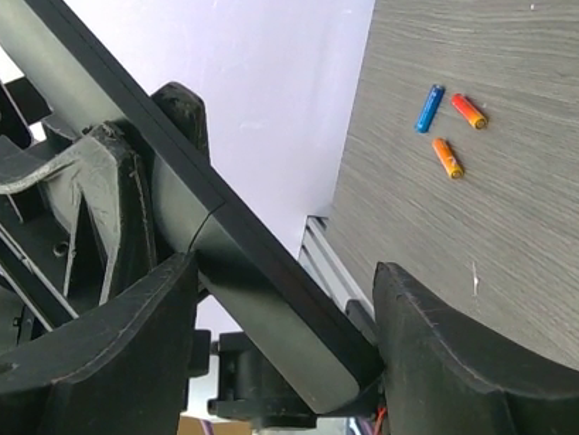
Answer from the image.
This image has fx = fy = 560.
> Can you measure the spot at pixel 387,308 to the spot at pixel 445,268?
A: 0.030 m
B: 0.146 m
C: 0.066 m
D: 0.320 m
D
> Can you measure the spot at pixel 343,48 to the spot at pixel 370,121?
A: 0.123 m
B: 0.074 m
A
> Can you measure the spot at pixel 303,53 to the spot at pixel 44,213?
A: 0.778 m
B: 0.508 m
B
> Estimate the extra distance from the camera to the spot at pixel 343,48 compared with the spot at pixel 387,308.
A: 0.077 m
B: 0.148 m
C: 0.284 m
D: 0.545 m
D
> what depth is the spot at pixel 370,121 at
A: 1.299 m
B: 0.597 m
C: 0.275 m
B
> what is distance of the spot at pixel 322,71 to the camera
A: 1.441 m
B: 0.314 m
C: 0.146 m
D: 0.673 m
D
